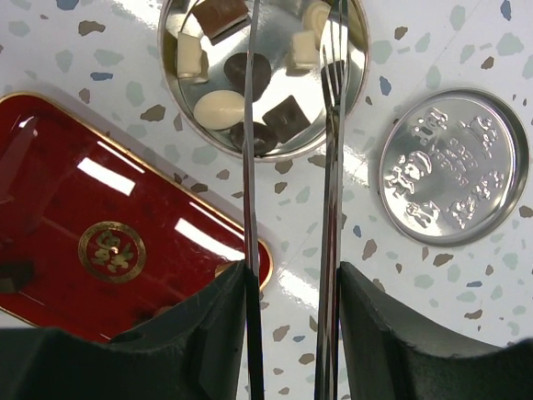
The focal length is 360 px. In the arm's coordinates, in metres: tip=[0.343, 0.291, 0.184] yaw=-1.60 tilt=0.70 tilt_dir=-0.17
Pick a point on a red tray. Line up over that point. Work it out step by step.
Red tray: at (87, 193)
Spot straight below the gripper: (271, 211)
Error right in the picture ≈ -0.150 m
Error up in the picture ≈ 0.018 m
Picture right, in the arm's axes = (cos(yaw), sin(yaw)) = (cos(-1.60), sin(-1.60)) = (-0.029, -1.000)
Picture up, in the arm's axes = (-sin(yaw), cos(yaw)) = (1.000, -0.029)
Move = error right × picture right + error up × picture up = -0.150 × (-0.029, -1.000) + 0.018 × (1.000, -0.029) = (0.022, 0.149) m
Goal = tip + move = (0.343, 0.291) + (0.022, 0.149) = (0.365, 0.440) m
Distance to move = √(0.022² + 0.149²) = 0.151 m
Lined up to begin with (within 0.02 m)? 0.151 ≥ 0.02, so no
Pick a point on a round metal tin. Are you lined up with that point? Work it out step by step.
Round metal tin: at (175, 28)
Spot straight below the gripper: (271, 211)
Error right in the picture ≈ -0.066 m
Error up in the picture ≈ 0.134 m
Picture right, in the arm's axes = (cos(yaw), sin(yaw)) = (cos(-1.60), sin(-1.60)) = (-0.029, -1.000)
Picture up, in the arm's axes = (-sin(yaw), cos(yaw)) = (1.000, -0.029)
Move = error right × picture right + error up × picture up = -0.066 × (-0.029, -1.000) + 0.134 × (1.000, -0.029) = (0.136, 0.062) m
Goal = tip + move = (0.343, 0.291) + (0.136, 0.062) = (0.479, 0.353) m
Distance to move = √(0.136² + 0.062²) = 0.149 m
Lined up (within 0.02 m)? 0.149 ≥ 0.02, so no
